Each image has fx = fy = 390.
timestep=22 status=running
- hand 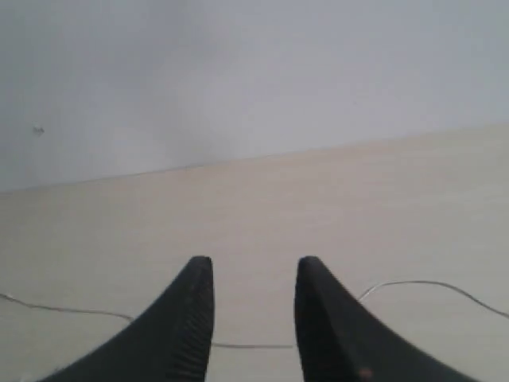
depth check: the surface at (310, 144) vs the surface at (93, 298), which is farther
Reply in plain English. Farther: the surface at (310, 144)
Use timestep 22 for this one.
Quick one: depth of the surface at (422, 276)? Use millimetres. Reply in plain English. Depth: 431 millimetres.
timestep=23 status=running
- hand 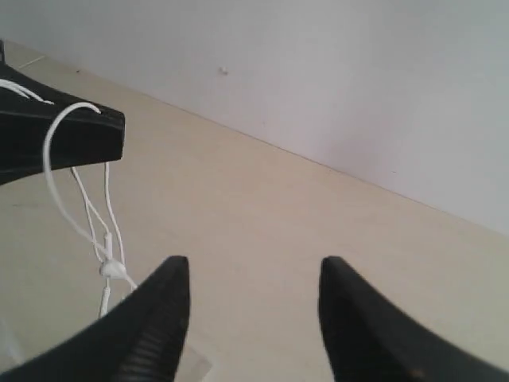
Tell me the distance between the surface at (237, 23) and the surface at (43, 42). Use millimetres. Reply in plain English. Straight line: 578 millimetres.
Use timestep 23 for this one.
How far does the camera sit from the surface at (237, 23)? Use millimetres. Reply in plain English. Looks like 638 millimetres.
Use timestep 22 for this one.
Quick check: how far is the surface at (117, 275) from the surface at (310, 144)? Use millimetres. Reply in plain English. Approximately 370 millimetres.
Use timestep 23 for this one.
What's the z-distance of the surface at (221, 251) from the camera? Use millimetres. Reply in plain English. Roughly 577 millimetres from the viewpoint.
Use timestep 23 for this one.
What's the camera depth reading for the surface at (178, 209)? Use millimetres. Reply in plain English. About 627 millimetres from the camera.
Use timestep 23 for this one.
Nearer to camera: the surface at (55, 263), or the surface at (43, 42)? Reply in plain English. The surface at (55, 263) is nearer the lens.
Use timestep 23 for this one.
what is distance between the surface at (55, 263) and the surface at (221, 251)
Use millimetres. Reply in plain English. About 229 millimetres, straight-line.
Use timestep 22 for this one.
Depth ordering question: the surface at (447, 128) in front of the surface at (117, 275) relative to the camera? nope
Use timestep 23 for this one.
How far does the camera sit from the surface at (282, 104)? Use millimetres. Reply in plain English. 691 millimetres or so.
